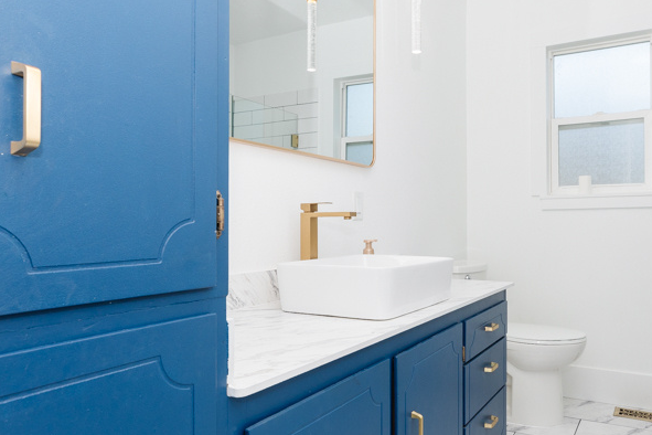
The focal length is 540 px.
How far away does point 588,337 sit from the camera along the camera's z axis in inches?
117

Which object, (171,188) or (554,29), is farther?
(554,29)

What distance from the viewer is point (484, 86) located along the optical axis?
330 cm

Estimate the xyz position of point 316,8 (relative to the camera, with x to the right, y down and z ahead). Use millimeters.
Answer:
(-31, -768, 2001)

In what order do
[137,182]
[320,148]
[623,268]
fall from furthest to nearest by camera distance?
1. [623,268]
2. [320,148]
3. [137,182]

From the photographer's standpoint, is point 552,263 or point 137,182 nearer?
point 137,182

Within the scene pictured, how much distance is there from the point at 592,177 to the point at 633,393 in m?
1.22

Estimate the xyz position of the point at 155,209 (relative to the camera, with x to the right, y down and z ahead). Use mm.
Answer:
(-232, -12, 784)

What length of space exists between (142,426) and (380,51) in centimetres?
198

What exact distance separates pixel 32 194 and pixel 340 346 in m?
0.67

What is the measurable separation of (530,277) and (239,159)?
6.98ft

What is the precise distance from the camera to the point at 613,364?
2.90 meters

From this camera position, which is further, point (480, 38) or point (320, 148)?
point (480, 38)

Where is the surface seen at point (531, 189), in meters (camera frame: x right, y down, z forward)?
(1.22, -0.17, 3.11)

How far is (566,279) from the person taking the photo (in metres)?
3.02

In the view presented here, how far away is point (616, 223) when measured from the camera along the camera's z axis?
9.41 ft

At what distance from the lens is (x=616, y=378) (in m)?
2.89

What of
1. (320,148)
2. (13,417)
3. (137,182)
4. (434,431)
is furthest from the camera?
(320,148)

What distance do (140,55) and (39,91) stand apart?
6.5 inches

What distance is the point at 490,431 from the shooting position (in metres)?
2.00

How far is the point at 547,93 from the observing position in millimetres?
3124

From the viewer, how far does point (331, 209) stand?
2.13m

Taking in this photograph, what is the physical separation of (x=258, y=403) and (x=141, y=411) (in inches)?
9.1
